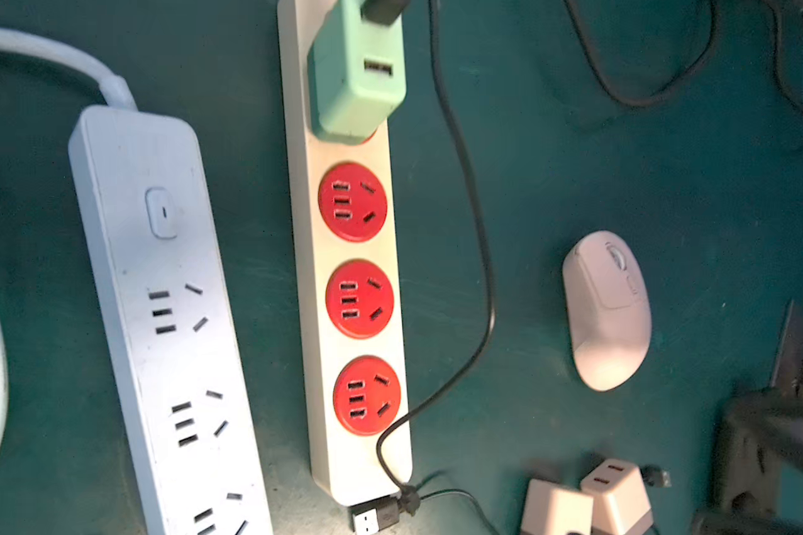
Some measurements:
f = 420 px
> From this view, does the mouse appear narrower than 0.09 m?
Yes.
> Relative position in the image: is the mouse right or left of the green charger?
Right.
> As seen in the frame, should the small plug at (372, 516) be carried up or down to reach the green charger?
Up.
